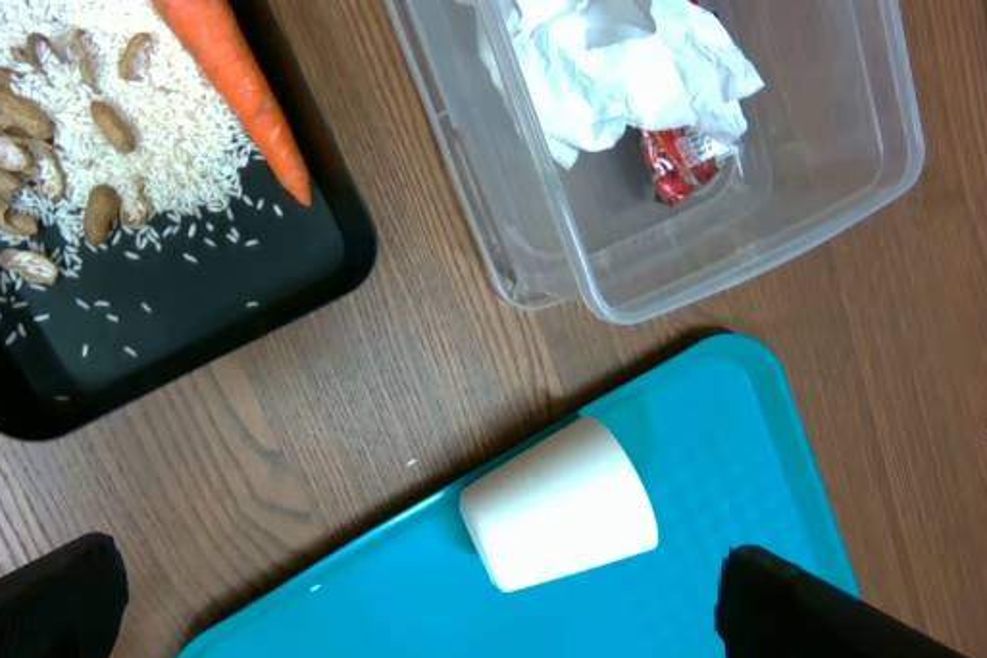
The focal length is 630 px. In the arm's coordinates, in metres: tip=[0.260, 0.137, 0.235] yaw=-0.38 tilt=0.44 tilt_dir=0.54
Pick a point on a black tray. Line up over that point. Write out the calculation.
Black tray: pixel (39, 387)
Where the gripper would land: (291, 362)
Offset right in the image ~ -0.120 m
Offset up in the image ~ -0.009 m
Image right, in the arm's axes = (cos(yaw), sin(yaw)) = (cos(-0.38), sin(-0.38)) = (0.929, -0.371)
Image up, in the arm's axes = (-sin(yaw), cos(yaw)) = (0.371, 0.929)
Move = offset right * image right + offset up * image up = -0.120 * (0.929, -0.371) + (-0.009) * (0.371, 0.929) = (-0.115, 0.036) m
Target = tip + move = (0.260, 0.137) + (-0.115, 0.036) = (0.145, 0.173) m
Length of the move = sqrt((-0.115)**2 + 0.036**2) = 0.121 m
Lined up before moving (within 0.02 m)? 0.121 >= 0.02, so no
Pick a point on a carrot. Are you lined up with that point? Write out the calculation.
Carrot: pixel (201, 35)
Where the gripper would land: (291, 362)
Offset right in the image ~ -0.040 m
Offset up in the image ~ 0.150 m
Image right, in the arm's axes = (cos(yaw), sin(yaw)) = (cos(-0.38), sin(-0.38)) = (0.929, -0.371)
Image up, in the arm's axes = (-sin(yaw), cos(yaw)) = (0.371, 0.929)
Move = offset right * image right + offset up * image up = -0.040 * (0.929, -0.371) + 0.150 * (0.371, 0.929) = (0.018, 0.154) m
Target = tip + move = (0.260, 0.137) + (0.018, 0.154) = (0.278, 0.291) m
Length of the move = sqrt(0.018**2 + 0.154**2) = 0.155 m
Lined up (within 0.02 m)? 0.155 >= 0.02, so no
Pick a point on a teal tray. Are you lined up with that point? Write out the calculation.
Teal tray: pixel (393, 618)
Where the gripper would land: (291, 362)
Offset right in the image ~ 0.056 m
Offset up in the image ~ -0.150 m
Image right, in the arm's axes = (cos(yaw), sin(yaw)) = (cos(-0.38), sin(-0.38)) = (0.929, -0.371)
Image up, in the arm's axes = (-sin(yaw), cos(yaw)) = (0.371, 0.929)
Move = offset right * image right + offset up * image up = 0.056 * (0.929, -0.371) + (-0.150) * (0.371, 0.929) = (-0.004, -0.160) m
Target = tip + move = (0.260, 0.137) + (-0.004, -0.160) = (0.256, -0.023) m
Length of the move = sqrt((-0.004)**2 + (-0.160)**2) = 0.160 m
Lined up (within 0.02 m)? 0.160 >= 0.02, so no
